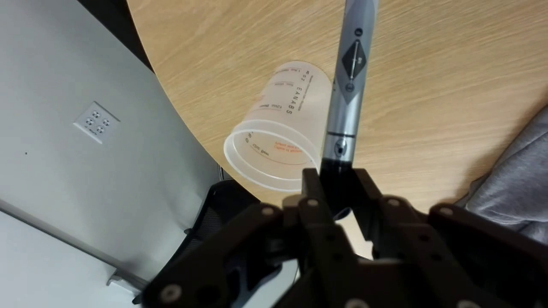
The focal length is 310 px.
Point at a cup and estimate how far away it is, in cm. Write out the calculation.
Location: (272, 143)
Edge pixels: (252, 181), (327, 77)
Size in pixels = √((327 − 252)² + (181 − 77)²) = 128 px
Actual size ≈ 13.2 cm
Distance = focal length × actual size / size in pixels = 310 × 13.2 / 128 = 32.0 cm
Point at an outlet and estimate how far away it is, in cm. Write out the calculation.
Location: (96, 121)
Edge pixels: (87, 134), (107, 110)
Size in pixels = √((107 − 87)² + (134 − 110)²) = 31 px
Actual size ≈ 11.9 cm
Distance = focal length × actual size / size in pixels = 310 × 11.9 / 31 = 119.0 cm
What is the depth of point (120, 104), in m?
1.287
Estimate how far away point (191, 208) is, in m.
1.469
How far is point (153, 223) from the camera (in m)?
1.327
